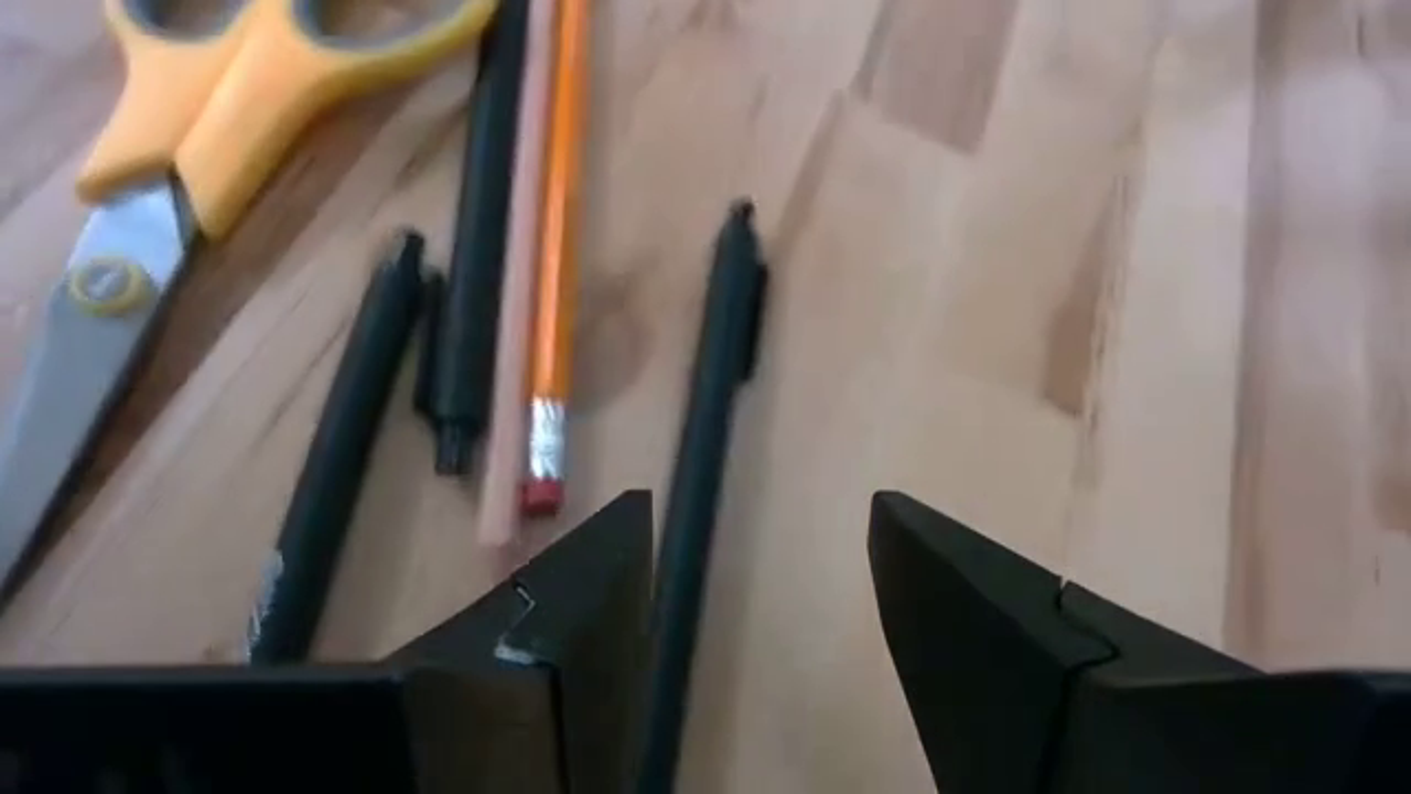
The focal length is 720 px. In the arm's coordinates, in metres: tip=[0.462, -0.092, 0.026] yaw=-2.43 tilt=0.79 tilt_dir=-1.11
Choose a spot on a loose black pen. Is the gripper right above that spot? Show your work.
Loose black pen: at (702, 420)
Where the gripper would land: (716, 570)
Offset right in the image ≈ -0.004 m
Offset up in the image ≈ 0.030 m
Image right, in the arm's axes = (cos(yaw), sin(yaw)) = (cos(-2.43), sin(-2.43)) = (-0.757, -0.653)
Image up, in the arm's axes = (-sin(yaw), cos(yaw)) = (0.653, -0.757)
Move = offset right × image right + offset up × image up = -0.004 × (-0.757, -0.653) + 0.030 × (0.653, -0.757) = (0.023, -0.020) m
New position = tip + move = (0.462, -0.092) + (0.023, -0.020) = (0.485, -0.112) m
Distance to move = √(0.023² + (-0.020)²) = 0.030 m
Lined up (within 0.02 m)? 0.030 ≥ 0.02, so no
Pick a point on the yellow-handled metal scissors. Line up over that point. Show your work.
Yellow-handled metal scissors: at (166, 188)
Where the gripper would land: (716, 570)
Offset right in the image ≈ -0.110 m
Offset up in the image ≈ 0.065 m
Image right, in the arm's axes = (cos(yaw), sin(yaw)) = (cos(-2.43), sin(-2.43)) = (-0.757, -0.653)
Image up, in the arm's axes = (-sin(yaw), cos(yaw)) = (0.653, -0.757)
Move = offset right × image right + offset up × image up = -0.110 × (-0.757, -0.653) + 0.065 × (0.653, -0.757) = (0.126, 0.023) m
New position = tip + move = (0.462, -0.092) + (0.126, 0.023) = (0.588, -0.069) m
Distance to move = √(0.126² + 0.023²) = 0.128 m
Lined up before moving (within 0.02 m)? 0.128 ≥ 0.02, so no
